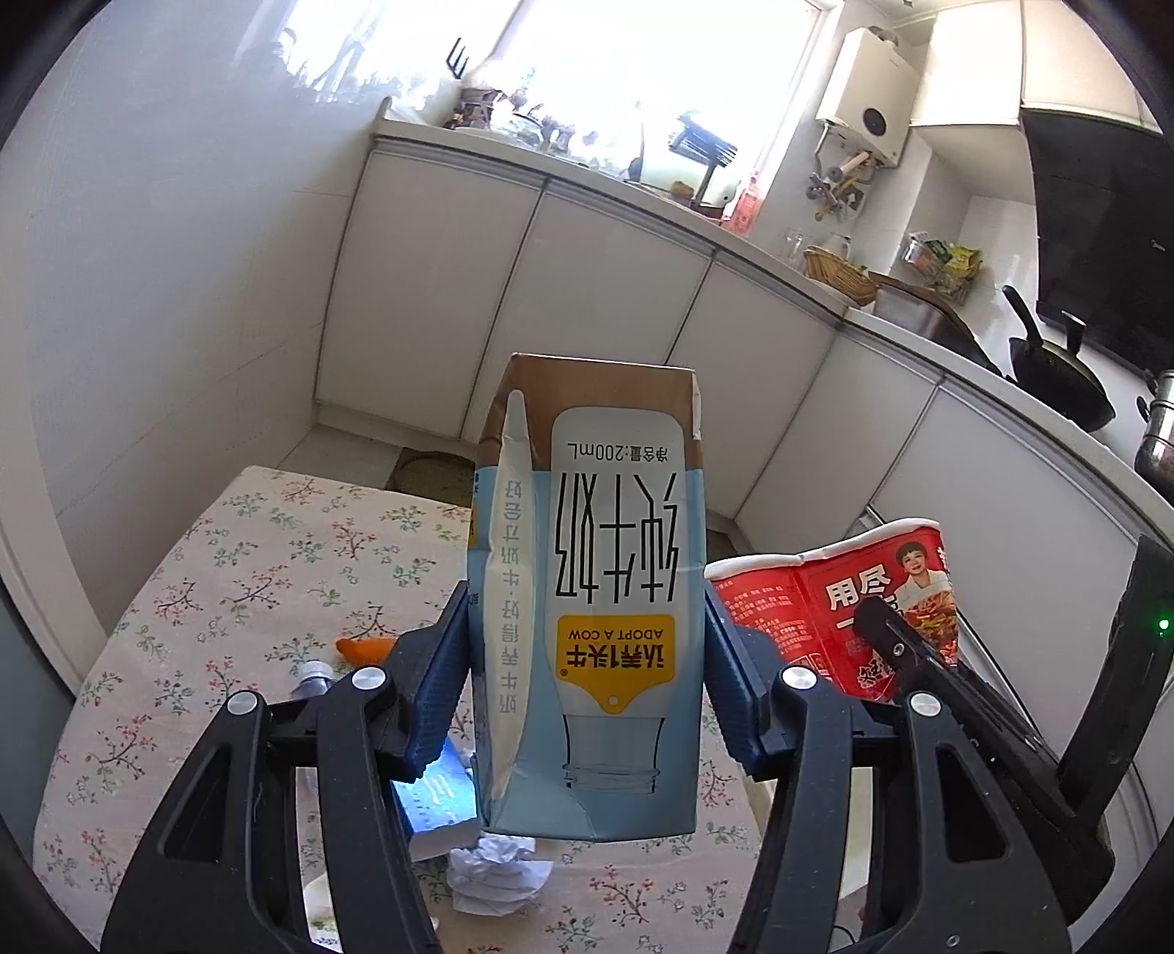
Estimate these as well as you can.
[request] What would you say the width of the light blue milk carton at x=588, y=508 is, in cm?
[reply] roughly 5.3 centimetres
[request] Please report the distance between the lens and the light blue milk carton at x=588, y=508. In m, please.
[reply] About 0.105 metres from the camera.
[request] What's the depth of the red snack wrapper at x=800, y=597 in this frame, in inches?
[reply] It's about 7.2 inches away.
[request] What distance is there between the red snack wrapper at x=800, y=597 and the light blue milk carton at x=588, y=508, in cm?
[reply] Looks like 13.1 centimetres.
